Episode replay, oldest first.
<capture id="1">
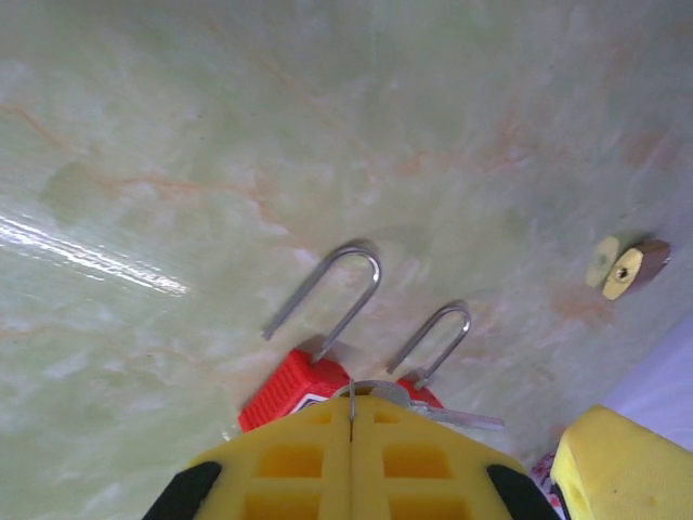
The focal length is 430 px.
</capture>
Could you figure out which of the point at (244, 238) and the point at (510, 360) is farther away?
The more distant is the point at (510, 360).
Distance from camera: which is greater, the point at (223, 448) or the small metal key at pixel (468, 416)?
The small metal key at pixel (468, 416), by depth.
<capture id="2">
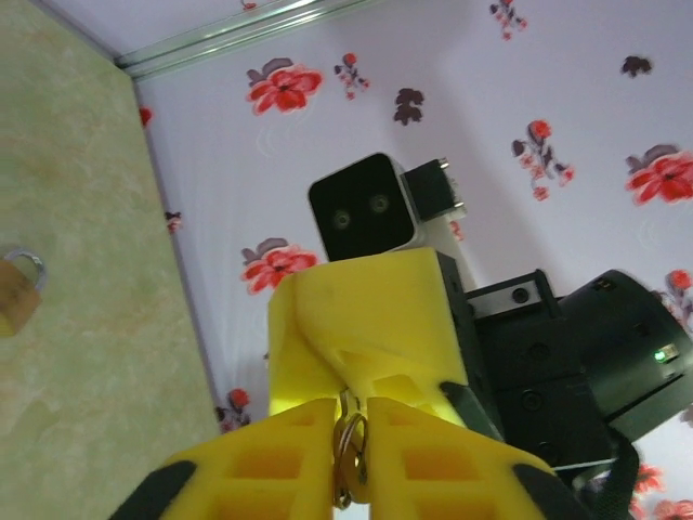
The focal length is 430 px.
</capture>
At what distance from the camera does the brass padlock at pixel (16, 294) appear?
I'd estimate 32 centimeters.
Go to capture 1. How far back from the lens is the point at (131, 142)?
Somewhere near 12 centimeters.
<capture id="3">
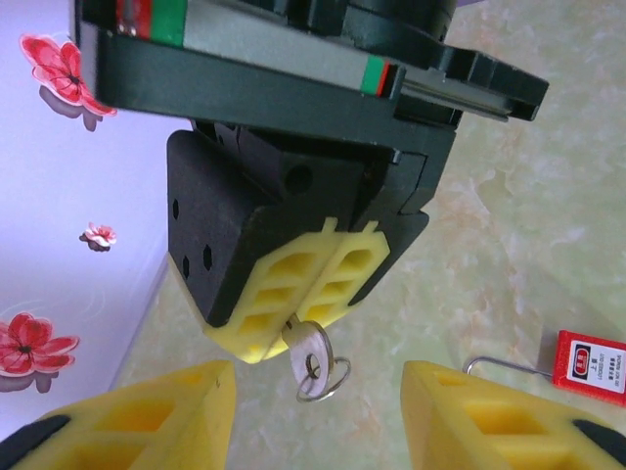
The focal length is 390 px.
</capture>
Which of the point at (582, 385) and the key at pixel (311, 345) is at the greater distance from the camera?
The point at (582, 385) is the more distant one.
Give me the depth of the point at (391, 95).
It's 7 centimeters away.
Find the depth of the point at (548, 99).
I'd say 38 centimeters.
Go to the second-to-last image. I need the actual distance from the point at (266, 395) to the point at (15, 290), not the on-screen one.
My estimate is 40 centimeters.
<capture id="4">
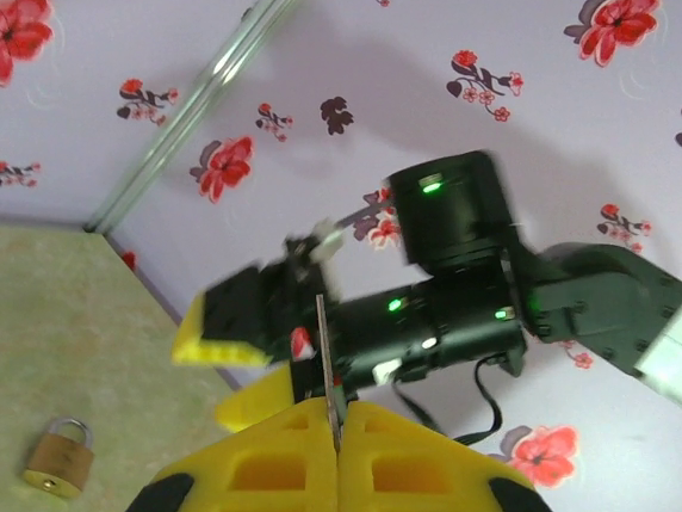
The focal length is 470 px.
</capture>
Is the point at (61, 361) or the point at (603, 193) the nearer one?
the point at (61, 361)
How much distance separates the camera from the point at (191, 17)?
62 centimeters from the camera.
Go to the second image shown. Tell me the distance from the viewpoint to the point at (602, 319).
Looks like 19 centimeters.
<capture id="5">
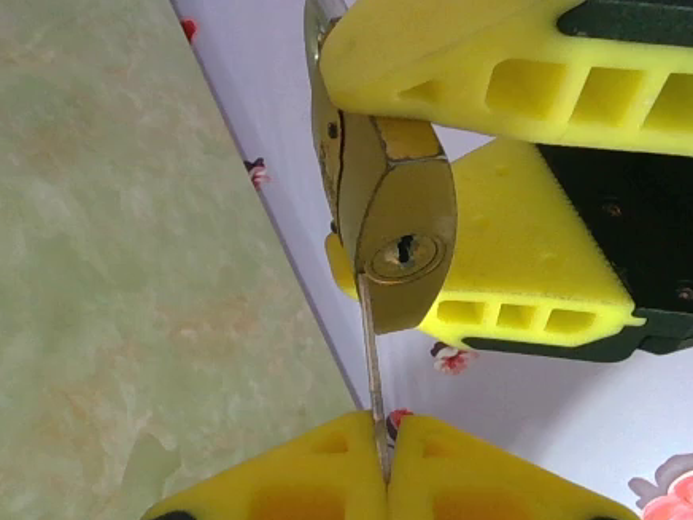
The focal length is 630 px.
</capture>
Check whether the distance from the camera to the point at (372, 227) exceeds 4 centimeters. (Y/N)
Y
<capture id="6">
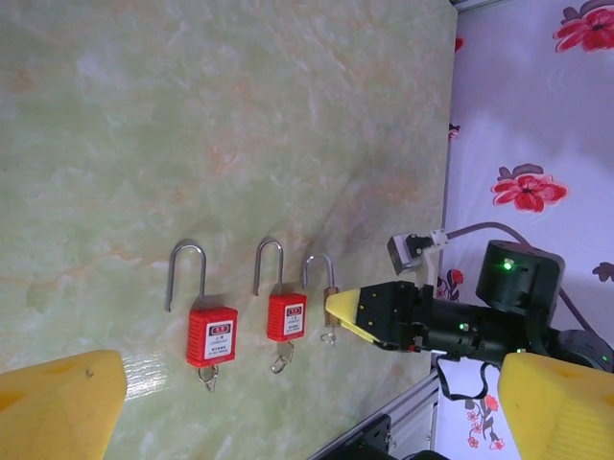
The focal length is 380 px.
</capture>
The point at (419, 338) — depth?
The depth is 37 centimeters.
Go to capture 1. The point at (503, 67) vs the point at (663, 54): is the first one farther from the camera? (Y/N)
N
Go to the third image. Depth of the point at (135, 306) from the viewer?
Somewhere near 56 centimeters.
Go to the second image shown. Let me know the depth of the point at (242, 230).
It's roughly 66 centimeters from the lens.
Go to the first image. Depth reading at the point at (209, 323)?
Maybe 17 centimeters.
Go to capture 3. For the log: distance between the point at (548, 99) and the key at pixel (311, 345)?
Approximately 40 centimeters.
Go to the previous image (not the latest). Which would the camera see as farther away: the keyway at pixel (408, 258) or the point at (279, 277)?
It's the point at (279, 277).
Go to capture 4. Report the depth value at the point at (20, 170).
Somewhere near 59 centimeters.
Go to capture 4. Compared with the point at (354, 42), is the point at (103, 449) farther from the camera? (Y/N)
N
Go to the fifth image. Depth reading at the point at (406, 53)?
Approximately 9 centimeters.
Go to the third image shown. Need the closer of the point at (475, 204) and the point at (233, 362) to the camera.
The point at (475, 204).
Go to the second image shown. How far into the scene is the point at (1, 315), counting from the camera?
Depth: 30 centimeters.
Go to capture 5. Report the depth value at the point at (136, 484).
The depth is 30 centimeters.
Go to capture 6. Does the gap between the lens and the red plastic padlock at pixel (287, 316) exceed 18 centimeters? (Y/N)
Y
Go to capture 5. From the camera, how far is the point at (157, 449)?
It's about 32 centimeters away.
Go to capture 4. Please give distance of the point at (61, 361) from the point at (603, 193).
My estimate is 67 centimeters.
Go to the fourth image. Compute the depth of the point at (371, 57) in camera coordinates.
68 centimeters.
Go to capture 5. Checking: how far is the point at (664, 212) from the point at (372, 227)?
Somewhere around 8 centimeters.
